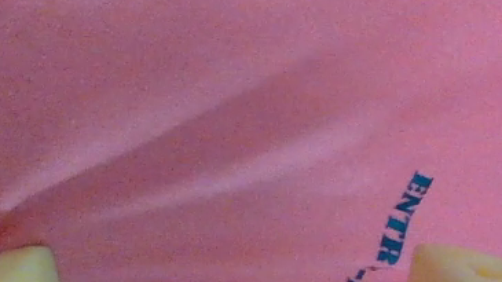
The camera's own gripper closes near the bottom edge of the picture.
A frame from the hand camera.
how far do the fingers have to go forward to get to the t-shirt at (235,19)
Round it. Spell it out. Three centimetres
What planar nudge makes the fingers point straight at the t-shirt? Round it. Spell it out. Right by zero centimetres; up by four centimetres
